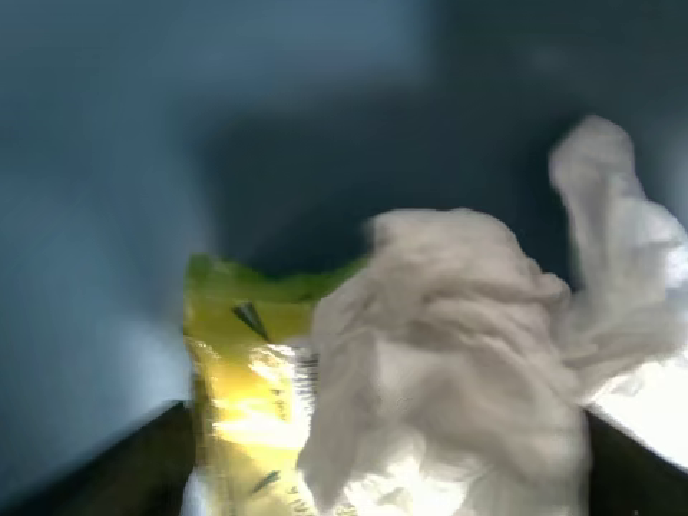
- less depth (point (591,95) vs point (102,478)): Point (102,478)
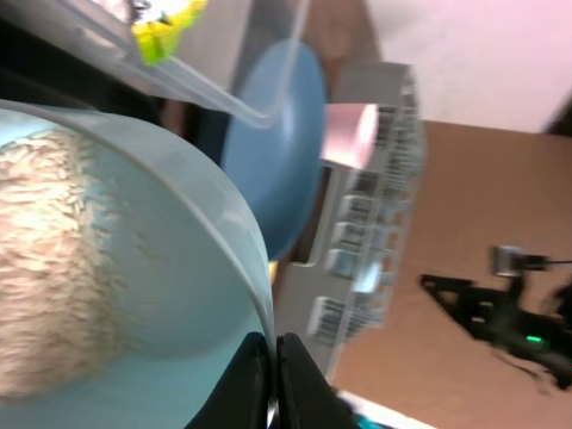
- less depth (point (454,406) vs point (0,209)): Point (0,209)
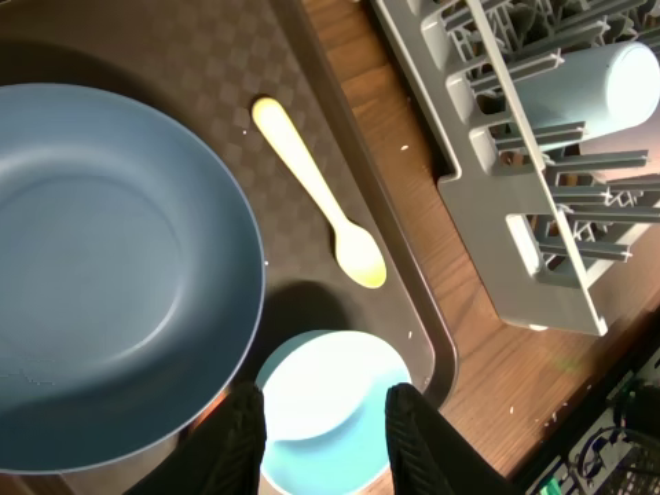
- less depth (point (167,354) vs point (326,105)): Point (167,354)
